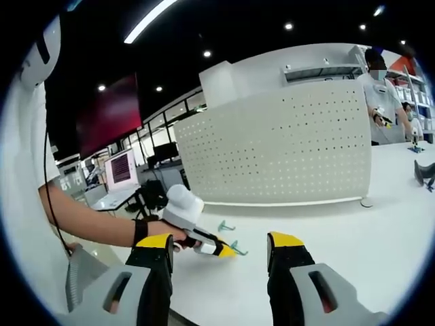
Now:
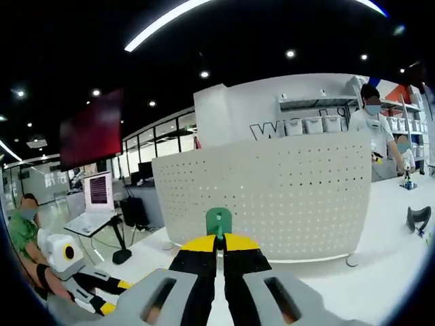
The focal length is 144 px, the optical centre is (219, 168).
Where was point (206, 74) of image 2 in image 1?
[209, 53]
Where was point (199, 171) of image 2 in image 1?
[218, 125]
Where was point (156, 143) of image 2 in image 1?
[168, 127]
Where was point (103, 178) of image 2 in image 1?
[125, 156]
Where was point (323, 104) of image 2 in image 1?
[328, 73]
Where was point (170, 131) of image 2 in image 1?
[180, 114]
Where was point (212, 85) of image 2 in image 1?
[216, 64]
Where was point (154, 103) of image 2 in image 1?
[161, 88]
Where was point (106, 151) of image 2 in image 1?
[127, 128]
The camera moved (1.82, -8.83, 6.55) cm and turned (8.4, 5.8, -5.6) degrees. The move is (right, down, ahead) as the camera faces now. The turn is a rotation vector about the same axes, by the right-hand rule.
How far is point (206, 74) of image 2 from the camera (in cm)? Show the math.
In image 1: (209, 53)
Lens distortion: too large to triangulate
Depth by eye ≈ 221.5 cm
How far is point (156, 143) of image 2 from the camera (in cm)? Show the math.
In image 1: (168, 127)
Lens distortion: too large to triangulate
Depth by eye ≈ 445.9 cm
